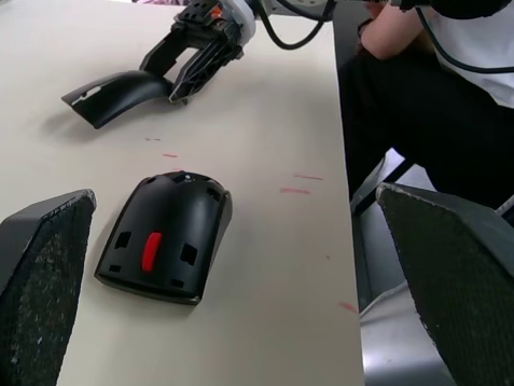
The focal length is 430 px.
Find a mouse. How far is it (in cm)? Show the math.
Location: (169, 229)
Endpoints: (119, 217), (215, 251)
Size in pixels = √((215 - 119)² + (251 - 217)²) = 102 px
Physical size ≈ 5.8 cm
Depth = focal length · physical size / size in pixels = 430 · 5.8 / 102 = 24.5 cm
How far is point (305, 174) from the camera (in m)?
0.322
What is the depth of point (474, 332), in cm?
7.0
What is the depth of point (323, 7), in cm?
39.3
